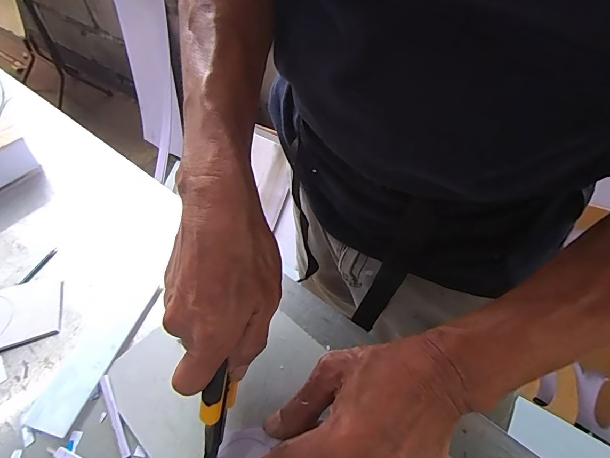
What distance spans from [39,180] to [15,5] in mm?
1745

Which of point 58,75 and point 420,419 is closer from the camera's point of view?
point 420,419

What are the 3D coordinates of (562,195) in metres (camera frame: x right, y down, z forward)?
(0.196, -0.025, 0.292)

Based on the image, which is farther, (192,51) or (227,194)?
(192,51)

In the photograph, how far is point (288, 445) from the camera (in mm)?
232

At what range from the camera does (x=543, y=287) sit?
23.8 centimetres

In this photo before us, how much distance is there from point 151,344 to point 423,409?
21.6cm

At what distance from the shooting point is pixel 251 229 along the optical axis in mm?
228

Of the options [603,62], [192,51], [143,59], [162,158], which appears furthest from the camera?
[143,59]

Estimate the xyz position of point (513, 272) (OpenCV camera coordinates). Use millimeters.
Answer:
(183, 38, 337)

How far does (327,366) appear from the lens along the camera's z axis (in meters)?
0.26

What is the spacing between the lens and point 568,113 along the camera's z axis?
8.70 inches

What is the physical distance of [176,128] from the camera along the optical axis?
1493 mm

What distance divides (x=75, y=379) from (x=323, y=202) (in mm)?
269

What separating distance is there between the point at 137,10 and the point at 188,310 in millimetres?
1730

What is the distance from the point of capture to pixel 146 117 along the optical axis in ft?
5.68

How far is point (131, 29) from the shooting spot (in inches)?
61.98

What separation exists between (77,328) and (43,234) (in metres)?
0.15

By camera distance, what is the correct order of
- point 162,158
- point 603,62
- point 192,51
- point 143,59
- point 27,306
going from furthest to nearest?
point 143,59
point 162,158
point 27,306
point 192,51
point 603,62

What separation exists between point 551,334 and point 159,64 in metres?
1.84

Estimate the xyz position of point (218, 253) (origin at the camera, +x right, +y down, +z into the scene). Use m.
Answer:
(-0.050, 0.014, 0.222)

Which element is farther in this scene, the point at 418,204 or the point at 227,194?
the point at 418,204

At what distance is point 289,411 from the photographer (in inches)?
10.12
